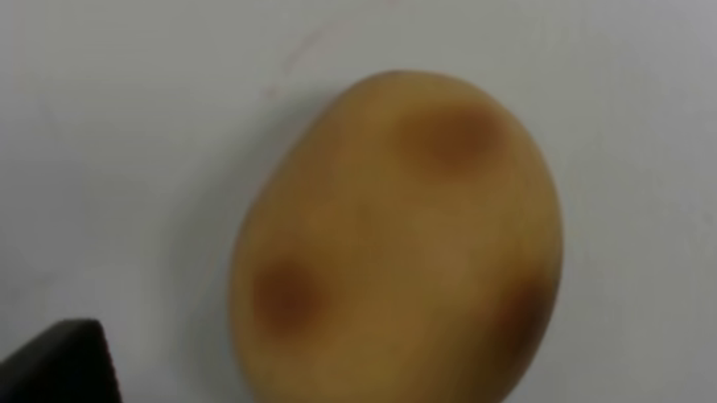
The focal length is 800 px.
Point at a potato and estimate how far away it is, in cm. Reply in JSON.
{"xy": [398, 259], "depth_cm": 12.6}
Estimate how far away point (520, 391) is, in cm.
18.7
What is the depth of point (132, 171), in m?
0.185
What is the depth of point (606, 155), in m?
0.186
